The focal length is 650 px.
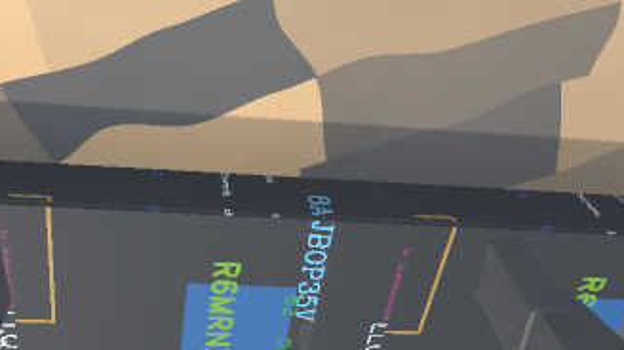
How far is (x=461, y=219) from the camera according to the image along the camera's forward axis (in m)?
0.18

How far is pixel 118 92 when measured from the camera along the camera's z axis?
6.55 inches

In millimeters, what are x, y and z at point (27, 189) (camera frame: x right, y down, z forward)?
(-74, 4, 162)

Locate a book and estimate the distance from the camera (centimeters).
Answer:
(193, 320), 18.7 centimeters

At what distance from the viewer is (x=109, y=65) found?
0.532 ft

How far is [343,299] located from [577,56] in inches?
3.64

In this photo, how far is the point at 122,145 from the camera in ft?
0.57

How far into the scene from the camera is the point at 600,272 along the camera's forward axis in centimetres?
20.1

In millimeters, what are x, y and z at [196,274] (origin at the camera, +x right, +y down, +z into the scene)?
(-32, 28, 178)

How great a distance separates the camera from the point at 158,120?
0.567 feet

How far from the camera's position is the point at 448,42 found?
0.574 feet

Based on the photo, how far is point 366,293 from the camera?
0.19m
